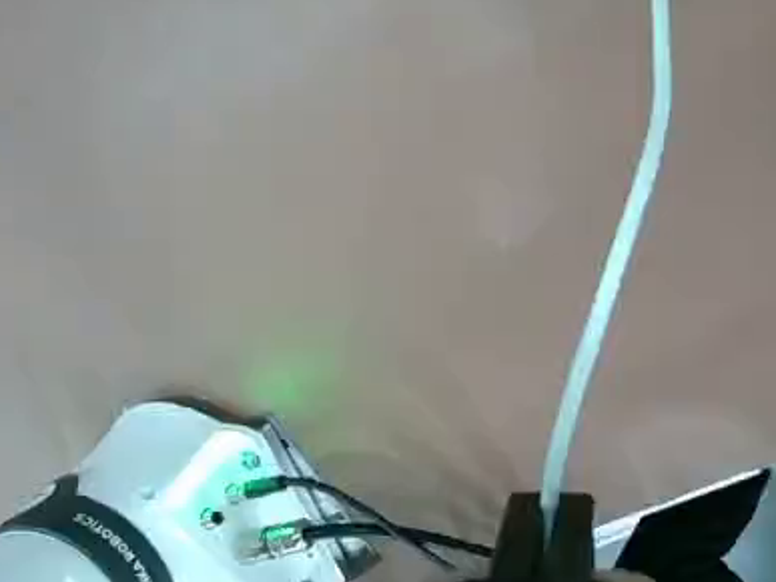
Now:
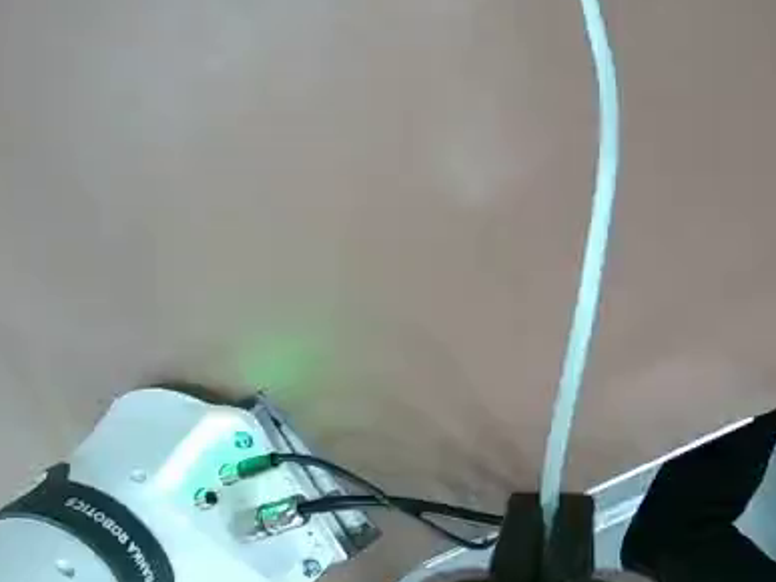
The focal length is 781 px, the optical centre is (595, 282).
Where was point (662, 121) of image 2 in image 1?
[689, 177]
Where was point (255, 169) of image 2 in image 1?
[281, 195]
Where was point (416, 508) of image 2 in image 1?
[419, 539]
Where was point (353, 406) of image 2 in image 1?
[361, 432]
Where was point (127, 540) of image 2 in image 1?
[132, 558]
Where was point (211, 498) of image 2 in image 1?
[217, 518]
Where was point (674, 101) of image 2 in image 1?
[702, 158]
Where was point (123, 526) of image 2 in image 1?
[129, 544]
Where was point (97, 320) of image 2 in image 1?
[110, 331]
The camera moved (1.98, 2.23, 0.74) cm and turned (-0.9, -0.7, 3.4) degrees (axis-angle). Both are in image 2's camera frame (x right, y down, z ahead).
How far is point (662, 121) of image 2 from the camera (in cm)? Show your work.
In image 1: (689, 177)
Lens distortion: small
Without the rotation = (689, 177) rotated by (0.9, 0.7, -3.4) degrees = (692, 159)
Parallax in y = 159 - 121 = 38 px
Pixels from centre = 159 - 282 = -123 px
Depth = (focal length * move down - pixels from centre * move ahead) / parallax = (781 * 2.23 - (-123) * 0.74) / 38 = (1741.63 - (-91.02)) / 38 = 1832.65 / 38 = 48.2 cm
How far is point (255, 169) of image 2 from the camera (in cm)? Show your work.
In image 1: (281, 195)
Lens distortion: small
Without the rotation = (281, 195) rotated by (0.9, 0.7, -3.4) degrees = (287, 201)
Parallax in x = 287 - 255 = 32 px
Pixels from centre = 287 - 595 = -308 px
Depth = (focal length * move right - pixels from centre * move ahead) / parallax = (781 * 1.98 - (-308) * 0.74) / 32 = (1546.38 - (-227.92)) / 32 = 1774.3 / 32 = 55.4 cm
